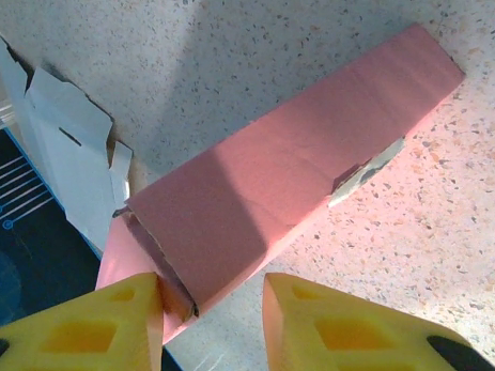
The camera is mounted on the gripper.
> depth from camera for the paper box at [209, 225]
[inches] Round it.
4 inches
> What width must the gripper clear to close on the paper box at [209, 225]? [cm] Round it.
3 centimetres
